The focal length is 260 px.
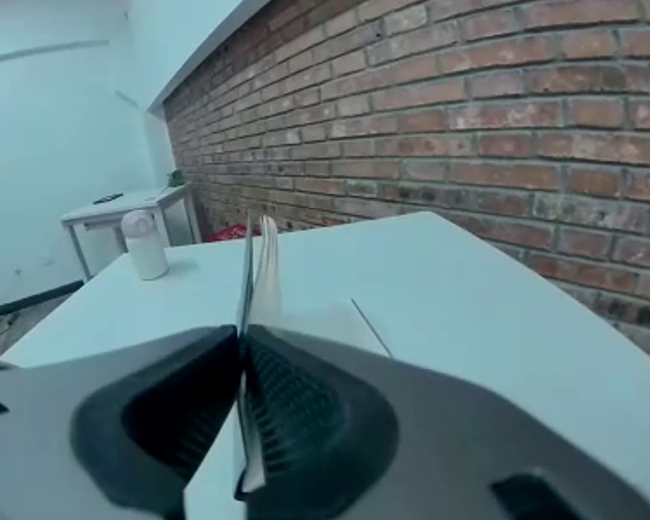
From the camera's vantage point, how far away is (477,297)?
1.137ft

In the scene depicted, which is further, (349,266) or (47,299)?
(47,299)

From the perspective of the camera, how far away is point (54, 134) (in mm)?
1146

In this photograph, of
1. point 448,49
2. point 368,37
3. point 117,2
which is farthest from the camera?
point 117,2

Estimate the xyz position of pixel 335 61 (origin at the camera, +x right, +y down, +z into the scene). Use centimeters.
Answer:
(6.1, -54.1, 60.9)

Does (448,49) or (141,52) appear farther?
(141,52)

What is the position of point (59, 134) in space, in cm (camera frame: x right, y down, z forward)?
(-202.7, -90.4, 117.7)

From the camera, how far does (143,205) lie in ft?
3.78

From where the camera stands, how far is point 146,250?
41.2 cm

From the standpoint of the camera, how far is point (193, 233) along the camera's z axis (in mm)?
1828

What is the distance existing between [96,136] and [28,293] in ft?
5.01

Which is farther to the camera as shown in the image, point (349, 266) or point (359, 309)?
point (349, 266)

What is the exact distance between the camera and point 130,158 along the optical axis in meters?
1.67

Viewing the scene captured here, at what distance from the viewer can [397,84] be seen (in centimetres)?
54.7

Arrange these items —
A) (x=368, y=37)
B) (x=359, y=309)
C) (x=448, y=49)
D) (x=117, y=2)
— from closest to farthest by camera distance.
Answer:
1. (x=359, y=309)
2. (x=448, y=49)
3. (x=368, y=37)
4. (x=117, y=2)

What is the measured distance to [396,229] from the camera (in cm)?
57.1

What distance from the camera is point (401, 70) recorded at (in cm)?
52.5

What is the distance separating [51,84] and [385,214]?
253.3cm

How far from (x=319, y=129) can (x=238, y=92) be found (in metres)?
0.51

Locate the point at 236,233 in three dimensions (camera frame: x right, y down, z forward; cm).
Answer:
(-43.5, -12.6, 124.8)

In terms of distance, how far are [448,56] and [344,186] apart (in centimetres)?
45.0

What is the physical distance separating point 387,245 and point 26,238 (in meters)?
2.53

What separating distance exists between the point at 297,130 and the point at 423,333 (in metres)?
0.76
